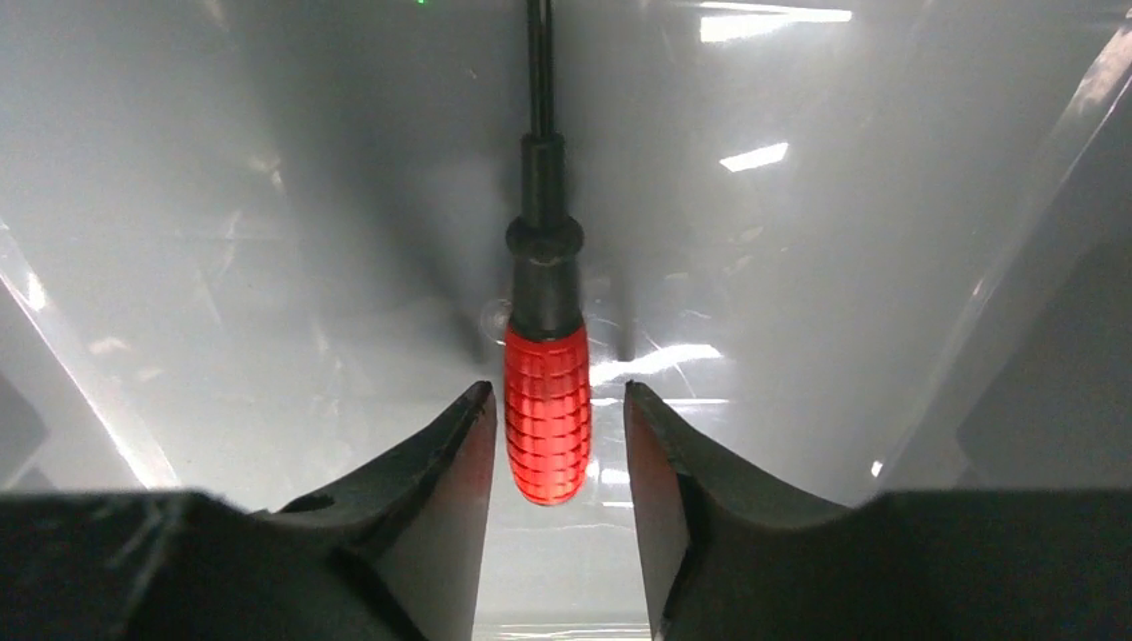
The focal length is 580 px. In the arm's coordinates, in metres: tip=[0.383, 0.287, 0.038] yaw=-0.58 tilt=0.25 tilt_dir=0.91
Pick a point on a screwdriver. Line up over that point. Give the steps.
Screwdriver: pixel (547, 417)
Where the gripper would land: (562, 394)
Gap right in the image ≈ -0.003 m
Gap up in the image ≈ 0.001 m
Image right, in the arm's axes = (cos(yaw), sin(yaw)) = (cos(-0.58), sin(-0.58)) = (0.836, -0.548)
Image up, in the arm's axes = (-sin(yaw), cos(yaw)) = (0.548, 0.836)
Move = gap right × image right + gap up × image up = -0.003 × (0.836, -0.548) + 0.001 × (0.548, 0.836) = (-0.002, 0.002) m
New position = tip + move = (0.383, 0.287) + (-0.002, 0.002) = (0.381, 0.289) m
Distance to move = √((-0.002)² + 0.002²) = 0.003 m
Lined up before the move (within 0.02 m)? 0.003 < 0.02, so yes
